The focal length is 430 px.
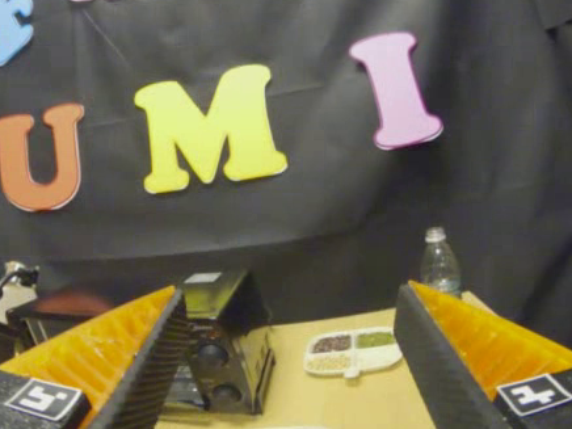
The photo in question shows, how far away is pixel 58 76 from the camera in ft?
3.222

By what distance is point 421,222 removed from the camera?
0.948 metres

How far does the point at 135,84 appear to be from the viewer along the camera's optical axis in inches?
39.01

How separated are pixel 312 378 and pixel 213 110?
0.723 metres

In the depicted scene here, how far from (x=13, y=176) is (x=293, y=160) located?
783mm

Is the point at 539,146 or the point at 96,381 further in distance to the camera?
the point at 539,146

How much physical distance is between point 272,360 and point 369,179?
50.0 centimetres

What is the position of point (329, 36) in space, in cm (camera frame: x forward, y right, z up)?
(94.3, 11.0, 49.1)

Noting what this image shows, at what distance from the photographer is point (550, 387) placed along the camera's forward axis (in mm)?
79

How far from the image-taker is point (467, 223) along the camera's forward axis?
939 mm

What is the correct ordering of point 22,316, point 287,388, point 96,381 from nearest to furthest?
point 96,381, point 22,316, point 287,388

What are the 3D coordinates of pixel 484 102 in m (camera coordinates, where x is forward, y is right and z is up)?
(0.908, 0.488, 0.286)

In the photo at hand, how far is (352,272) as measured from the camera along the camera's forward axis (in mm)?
962

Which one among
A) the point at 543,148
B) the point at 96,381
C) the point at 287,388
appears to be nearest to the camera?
the point at 96,381

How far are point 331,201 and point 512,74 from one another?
576mm

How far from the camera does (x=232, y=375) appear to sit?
50.9cm

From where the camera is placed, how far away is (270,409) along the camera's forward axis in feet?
1.822

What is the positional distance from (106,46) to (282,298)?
86.3 cm

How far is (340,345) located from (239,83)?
2.352 ft

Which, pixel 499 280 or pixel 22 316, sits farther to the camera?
pixel 499 280

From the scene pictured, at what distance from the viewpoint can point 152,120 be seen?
99.5 centimetres

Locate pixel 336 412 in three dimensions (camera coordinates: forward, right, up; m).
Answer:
(0.520, 0.067, -0.319)
